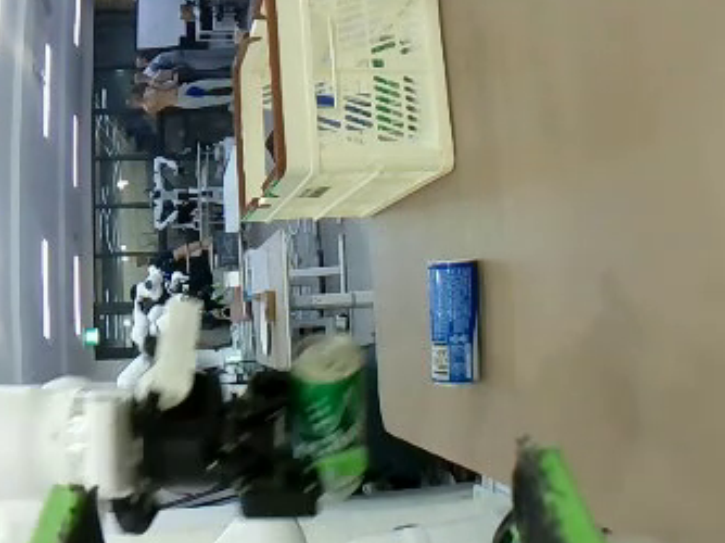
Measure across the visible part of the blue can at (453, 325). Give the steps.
Physical size ≈ 13.4 cm
Edges: (453, 261), (453, 383)
Size in pixels = 383 - 261 = 122 px
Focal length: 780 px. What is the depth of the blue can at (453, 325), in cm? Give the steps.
Distance from the camera = focal length * physical size / size in pixels = 780 * 13.4 / 122 = 85.7 cm
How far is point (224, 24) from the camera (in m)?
5.305
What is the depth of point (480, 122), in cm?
80.5
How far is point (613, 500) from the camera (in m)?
0.575
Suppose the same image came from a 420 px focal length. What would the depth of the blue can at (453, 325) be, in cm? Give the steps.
Distance from the camera = focal length * physical size / size in pixels = 420 * 13.4 / 122 = 46.1 cm
